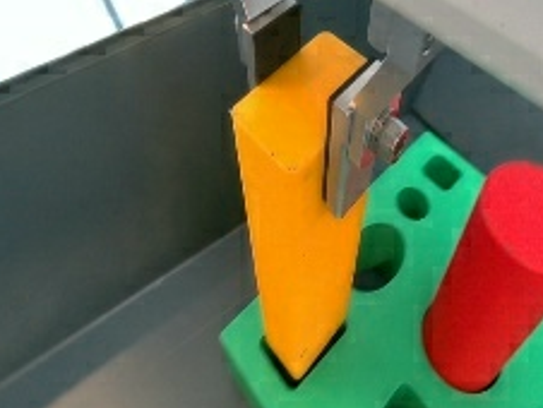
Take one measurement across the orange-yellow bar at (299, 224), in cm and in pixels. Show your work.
Real span ≈ 15.5 cm
Opposite edges: (299, 54), (299, 378)
Apparent span = 378 - 54 = 324 px
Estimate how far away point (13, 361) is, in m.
0.286
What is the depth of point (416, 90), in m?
0.417
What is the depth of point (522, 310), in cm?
17.0
